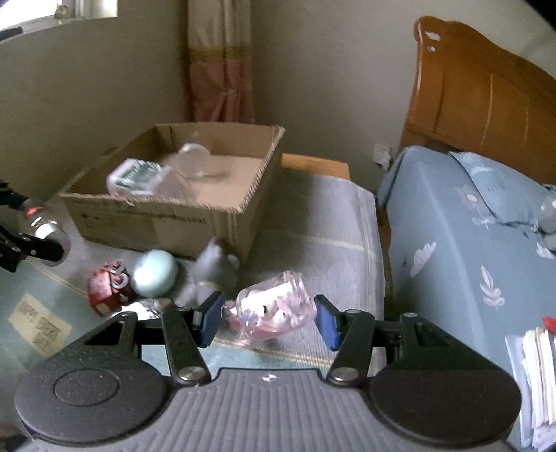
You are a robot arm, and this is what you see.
range to the box @ <166, 216> (cm) = 23.9
spatial distance point <475, 218> to point <344, 280> (cm) = 59.0
blue bed visible = True
